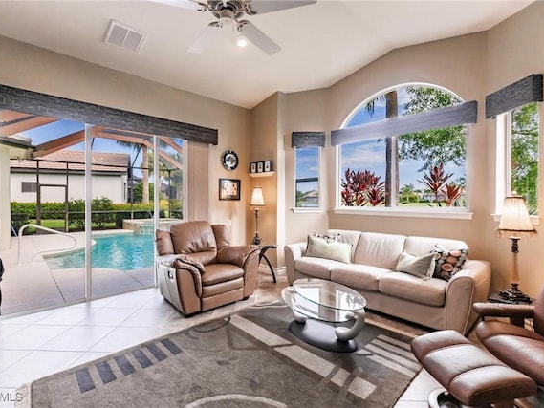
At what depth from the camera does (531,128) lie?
2878 mm

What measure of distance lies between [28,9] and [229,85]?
2479mm

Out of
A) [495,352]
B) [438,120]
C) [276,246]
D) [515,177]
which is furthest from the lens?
[276,246]

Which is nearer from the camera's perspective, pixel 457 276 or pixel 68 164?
pixel 457 276

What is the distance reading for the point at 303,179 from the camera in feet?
16.1

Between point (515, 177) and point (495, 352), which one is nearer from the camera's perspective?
point (495, 352)

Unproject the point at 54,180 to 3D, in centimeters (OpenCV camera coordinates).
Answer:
(-272, -30, 333)

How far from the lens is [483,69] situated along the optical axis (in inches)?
129

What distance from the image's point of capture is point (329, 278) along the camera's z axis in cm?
349

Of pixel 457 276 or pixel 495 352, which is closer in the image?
pixel 495 352

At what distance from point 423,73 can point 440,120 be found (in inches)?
28.1

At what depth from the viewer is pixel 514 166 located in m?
3.06

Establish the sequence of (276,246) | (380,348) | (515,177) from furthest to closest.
(276,246) > (515,177) > (380,348)

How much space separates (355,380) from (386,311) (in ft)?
4.14

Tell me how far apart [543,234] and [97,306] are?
15.6ft

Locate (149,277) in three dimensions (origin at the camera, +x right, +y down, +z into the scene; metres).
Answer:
(-1.91, 1.14, 4.18)

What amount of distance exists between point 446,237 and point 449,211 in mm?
333

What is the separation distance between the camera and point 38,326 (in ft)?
8.94

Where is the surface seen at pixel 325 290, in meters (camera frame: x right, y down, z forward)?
(0.55, 0.90, 2.84)

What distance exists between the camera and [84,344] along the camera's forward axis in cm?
241

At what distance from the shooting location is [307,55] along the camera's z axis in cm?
385

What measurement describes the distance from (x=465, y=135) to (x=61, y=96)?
4943mm

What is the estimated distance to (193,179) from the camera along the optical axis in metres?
4.47
